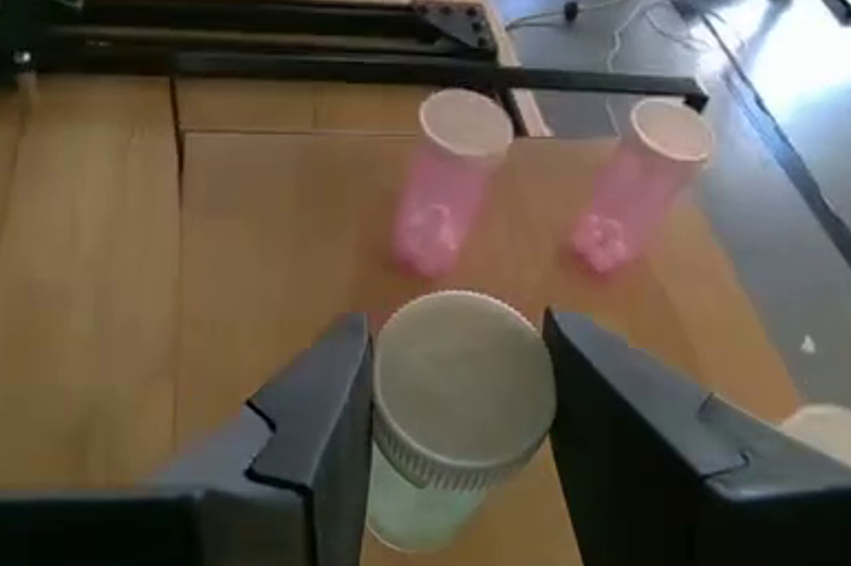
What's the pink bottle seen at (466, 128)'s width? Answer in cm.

2.2 centimeters

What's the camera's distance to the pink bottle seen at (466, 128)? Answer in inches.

7.6 inches

